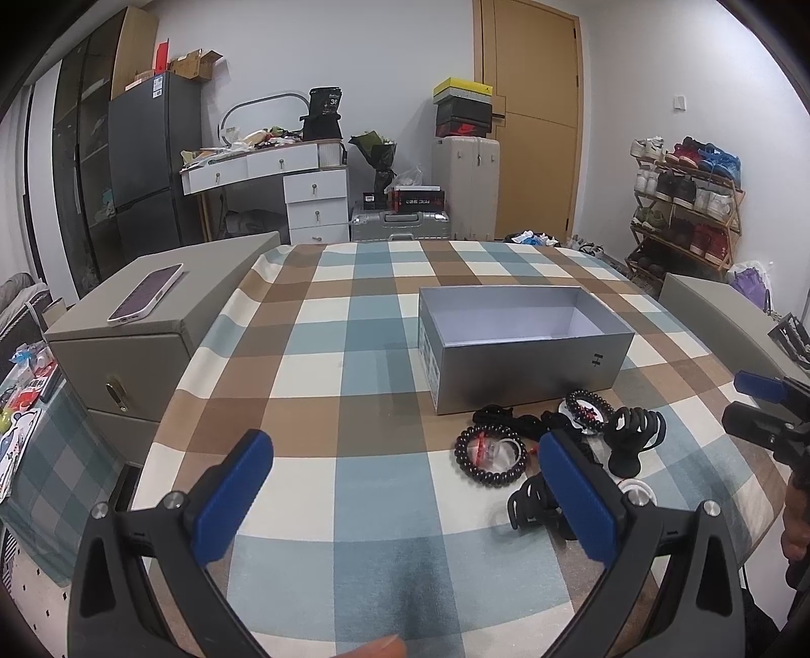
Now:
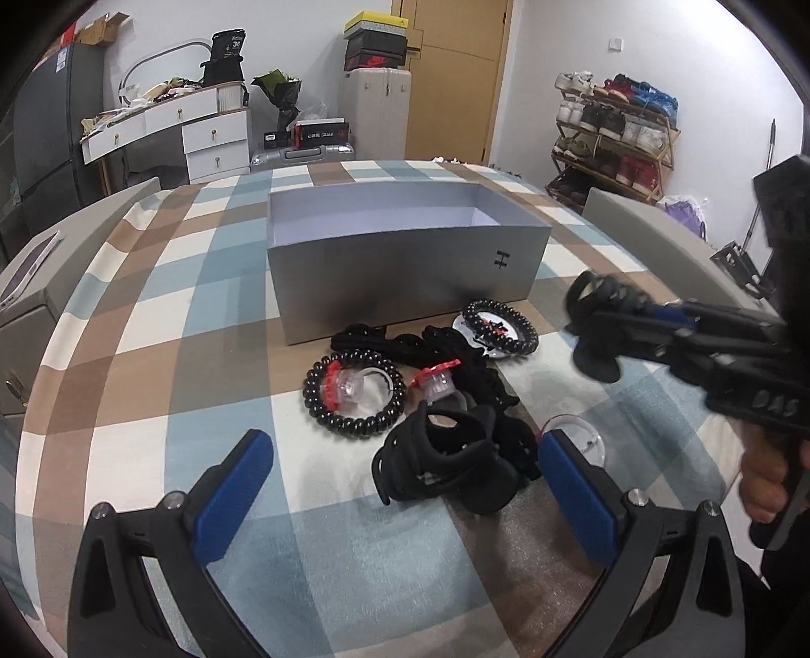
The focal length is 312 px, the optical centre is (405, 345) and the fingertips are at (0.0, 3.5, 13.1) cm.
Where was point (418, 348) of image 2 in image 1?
[535, 425]
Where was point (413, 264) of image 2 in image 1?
[534, 363]
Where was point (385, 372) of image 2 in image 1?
[515, 442]
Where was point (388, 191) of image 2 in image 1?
[510, 294]
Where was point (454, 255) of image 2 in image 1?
[563, 357]
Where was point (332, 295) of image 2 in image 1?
[476, 383]
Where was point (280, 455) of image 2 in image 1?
[436, 495]
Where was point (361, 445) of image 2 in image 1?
[495, 491]
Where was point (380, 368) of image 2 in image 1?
[512, 439]
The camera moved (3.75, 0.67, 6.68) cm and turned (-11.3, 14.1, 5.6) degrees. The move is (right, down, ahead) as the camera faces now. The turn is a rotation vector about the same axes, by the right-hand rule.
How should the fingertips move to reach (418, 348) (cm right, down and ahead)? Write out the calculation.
Same point in image 1: (535, 425)
Lens distortion: too large to triangulate
Depth ≈ 17.0 cm
Right of the camera = (x - centre x) * depth / focal length = (418 - 405) * 17.0 / 312 = 0.7 cm
Down from the camera = (y - centre y) * depth / focal length = (348 - 345) * 17.0 / 312 = 0.2 cm
From the fingertips = (right, down, depth) - fingertips = (0.7, 0.2, 17.0) - (0.0, 3.5, 13.1) = (0.7, -3.3, 3.9) cm
Is that point where the fingertips would close? no
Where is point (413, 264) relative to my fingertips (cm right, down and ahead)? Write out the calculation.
Same point in image 1: (534, 363)
Lens distortion: too large to triangulate
Depth ≈ 17.1 cm
Right of the camera ≈ 0.4 cm
Down from the camera ≈ -4.6 cm
From the fingertips = (right, down, depth) - fingertips = (0.4, -4.6, 17.1) - (0.0, 3.5, 13.1) = (0.4, -8.1, 4.0) cm
Is that point where the fingertips would close? no
